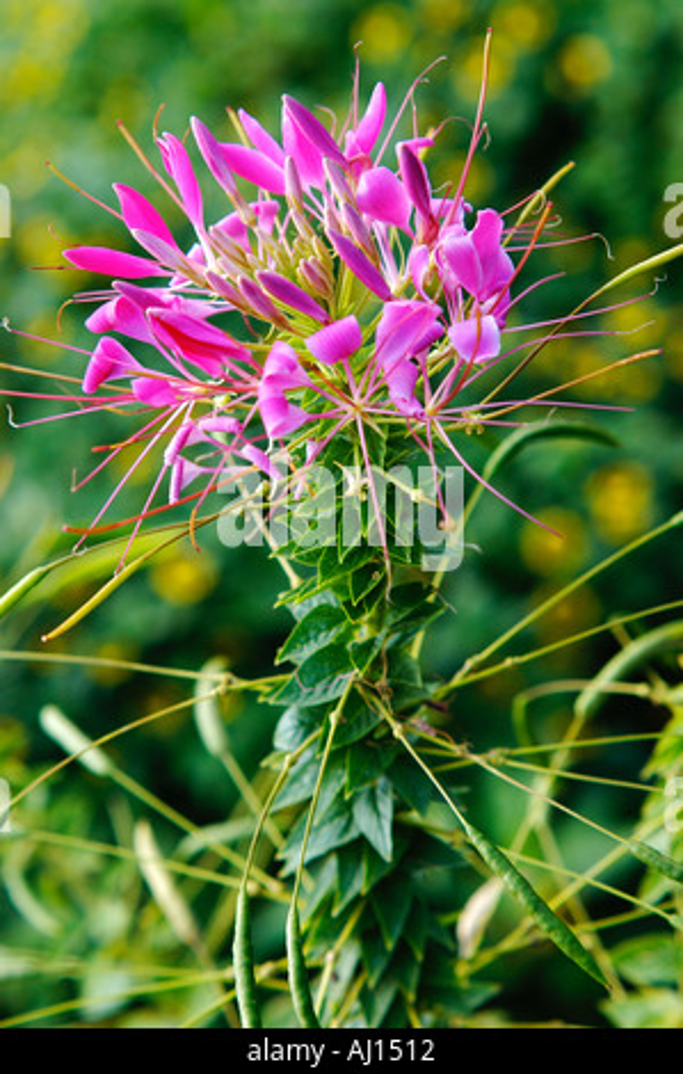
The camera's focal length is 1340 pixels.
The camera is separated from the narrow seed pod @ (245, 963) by 0.333 meters.
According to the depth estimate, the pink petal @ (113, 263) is 0.373 meters from the camera.
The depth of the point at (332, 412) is 0.367 meters.
